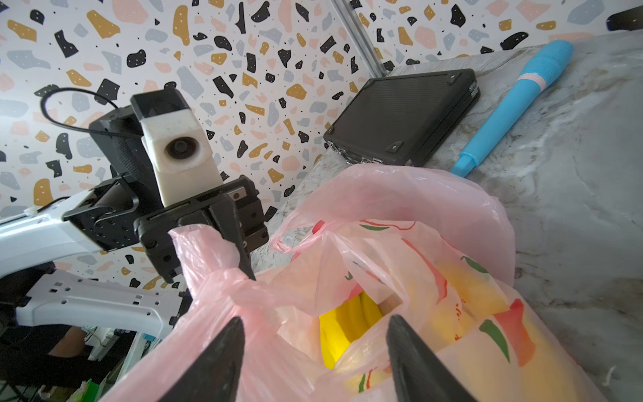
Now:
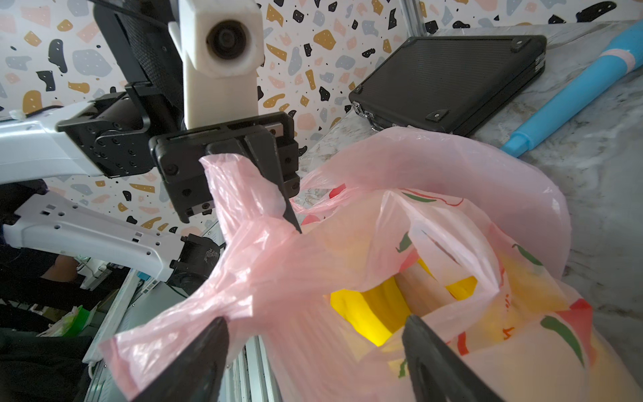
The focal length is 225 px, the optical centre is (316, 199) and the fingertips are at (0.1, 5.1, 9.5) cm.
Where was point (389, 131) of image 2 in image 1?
[351, 169]
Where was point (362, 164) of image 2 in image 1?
[334, 201]
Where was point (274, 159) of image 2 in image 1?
[233, 221]
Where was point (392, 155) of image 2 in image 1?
[357, 189]
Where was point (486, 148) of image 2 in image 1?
[431, 174]
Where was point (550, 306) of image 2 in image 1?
[494, 309]
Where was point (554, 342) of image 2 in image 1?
[486, 344]
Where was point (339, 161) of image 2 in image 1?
[312, 201]
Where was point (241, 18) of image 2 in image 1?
[187, 134]
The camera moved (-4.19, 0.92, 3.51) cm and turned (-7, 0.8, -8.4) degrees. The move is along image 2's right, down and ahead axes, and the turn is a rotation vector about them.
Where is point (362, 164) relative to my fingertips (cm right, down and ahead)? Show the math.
In image 1: (334, 201)
Lens distortion: small
Without the rotation = (334, 201) rotated by (7, -0.8, 8.4) degrees = (332, 176)
Disparity in x = 332 - 362 = -30 px
Pixels from centre = 332 - 316 = 16 px
Depth = (focal length * move right - pixels from centre * move ahead) / disparity = (225 * (-4.19) - 16 * 3.51) / (-30) = (-942.75 - 56.16) / (-30) = -998.91 / (-30) = 33.3 cm
Right of the camera ~ 6.8 cm
Down from the camera ~ -4.8 cm
Offset = (right, down, depth) - fingertips = (6.8, -4.8, 33.3) - (0.1, 5.1, 9.5) = (6.7, -9.9, 23.8) cm
Between the fingers? no
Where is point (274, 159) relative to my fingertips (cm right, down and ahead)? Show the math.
In image 1: (233, 221)
Lens distortion: small
Without the rotation = (233, 221) rotated by (7, -0.8, 8.4) degrees = (229, 181)
Disparity in x = 229 - 274 = -45 px
Pixels from centre = 229 - 316 = -87 px
Depth = (focal length * move right - pixels from centre * move ahead) / disparity = (225 * (-4.19) - (-87) * 3.51) / (-45) = (-942.75 - (-305.37)) / (-45) = -637.38 / (-45) = 14.2 cm
Right of the camera = (x - centre x) * depth / focal length = (274 - 316) * 14.2 / 225 = -2.7 cm
Down from the camera = (y - centre y) * depth / focal length = (159 - 199) * 14.2 / 225 = -2.5 cm
Offset = (right, down, depth) - fingertips = (-2.7, -2.5, 14.2) - (0.1, 5.1, 9.5) = (-2.8, -7.6, 4.7) cm
Between the fingers? no
